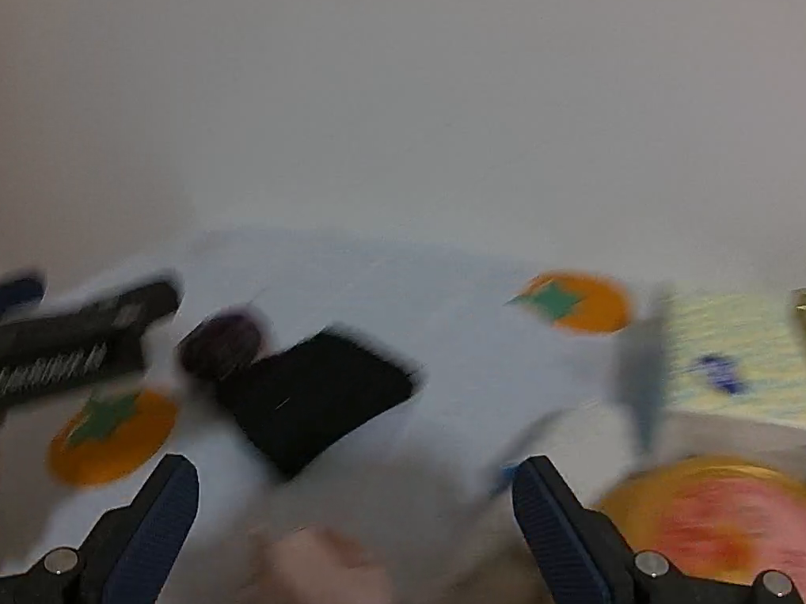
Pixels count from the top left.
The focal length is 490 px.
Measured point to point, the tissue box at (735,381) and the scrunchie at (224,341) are 252 mm apart.
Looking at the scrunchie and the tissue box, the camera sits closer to the tissue box.
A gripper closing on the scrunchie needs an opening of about 50 mm.
